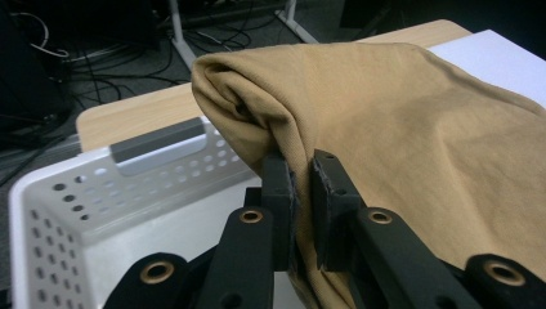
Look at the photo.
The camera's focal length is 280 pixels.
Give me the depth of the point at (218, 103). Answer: 3.9 inches.
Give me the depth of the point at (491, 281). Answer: 2.1 inches.
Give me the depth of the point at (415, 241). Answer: 2.4 inches.
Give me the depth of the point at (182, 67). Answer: 59.0 inches.
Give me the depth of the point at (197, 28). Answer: 68.9 inches.
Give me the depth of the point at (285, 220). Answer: 3.1 inches.
